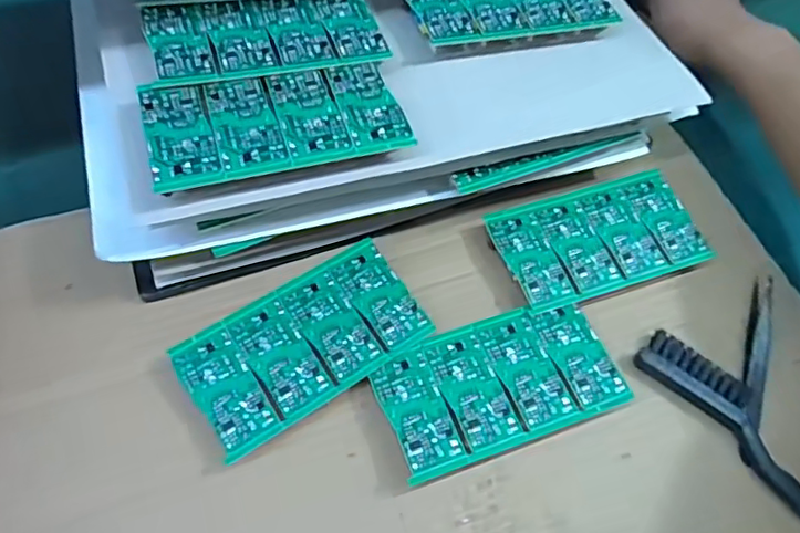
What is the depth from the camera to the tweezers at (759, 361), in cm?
39.1
